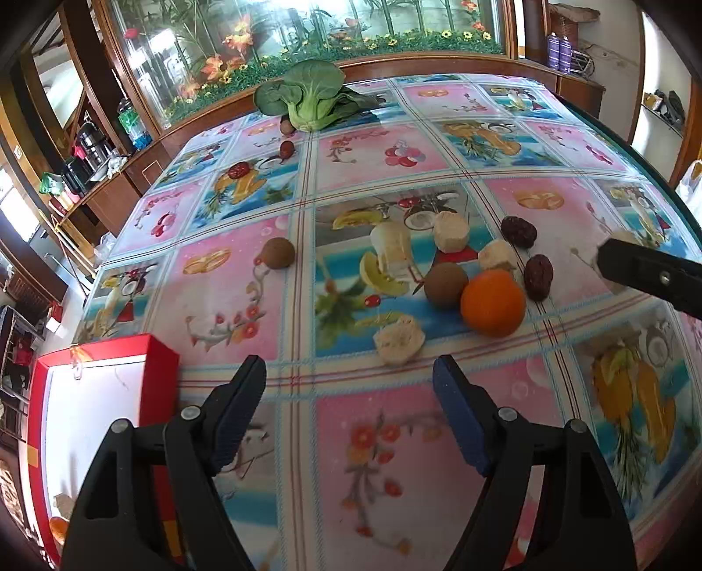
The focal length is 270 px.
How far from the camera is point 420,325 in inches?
5.44

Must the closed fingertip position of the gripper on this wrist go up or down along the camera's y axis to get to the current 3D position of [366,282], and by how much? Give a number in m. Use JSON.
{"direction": "up", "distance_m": 0.039}

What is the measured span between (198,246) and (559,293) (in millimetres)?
287

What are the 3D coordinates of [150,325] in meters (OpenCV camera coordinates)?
(-0.164, 0.030, 0.179)

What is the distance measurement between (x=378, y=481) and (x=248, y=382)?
72mm

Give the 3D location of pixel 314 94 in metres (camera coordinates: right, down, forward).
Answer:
(-0.043, -0.246, 0.274)

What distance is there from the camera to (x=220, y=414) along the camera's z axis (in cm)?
6.9

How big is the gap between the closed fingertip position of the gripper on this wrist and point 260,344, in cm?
5.6

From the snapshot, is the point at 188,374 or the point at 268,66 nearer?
the point at 188,374

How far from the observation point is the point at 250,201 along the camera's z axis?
0.242 meters

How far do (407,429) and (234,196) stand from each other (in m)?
0.264

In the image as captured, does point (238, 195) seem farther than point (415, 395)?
Yes

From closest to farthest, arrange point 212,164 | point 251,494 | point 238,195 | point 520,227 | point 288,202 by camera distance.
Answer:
1. point 251,494
2. point 520,227
3. point 288,202
4. point 238,195
5. point 212,164

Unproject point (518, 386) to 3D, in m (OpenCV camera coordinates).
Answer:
(0.084, 0.047, 0.107)

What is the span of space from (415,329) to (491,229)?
3.88 inches

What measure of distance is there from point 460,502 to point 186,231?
312 millimetres

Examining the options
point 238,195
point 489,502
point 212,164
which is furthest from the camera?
point 212,164

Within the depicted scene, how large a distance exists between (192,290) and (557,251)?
10.75 inches

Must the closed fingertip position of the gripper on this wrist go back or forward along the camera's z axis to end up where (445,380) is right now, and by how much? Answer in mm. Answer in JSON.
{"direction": "back", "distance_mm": 37}

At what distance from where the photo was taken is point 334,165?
248 millimetres

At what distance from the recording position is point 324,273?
0.171 m

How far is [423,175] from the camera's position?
0.690ft

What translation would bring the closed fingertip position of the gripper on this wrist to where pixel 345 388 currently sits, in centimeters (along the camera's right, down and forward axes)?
(-0.1, 1.4, -0.3)

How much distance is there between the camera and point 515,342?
0.120m

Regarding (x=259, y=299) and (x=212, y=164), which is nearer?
(x=259, y=299)

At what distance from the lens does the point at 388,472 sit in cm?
9.9

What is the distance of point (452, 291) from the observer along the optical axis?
12.9cm
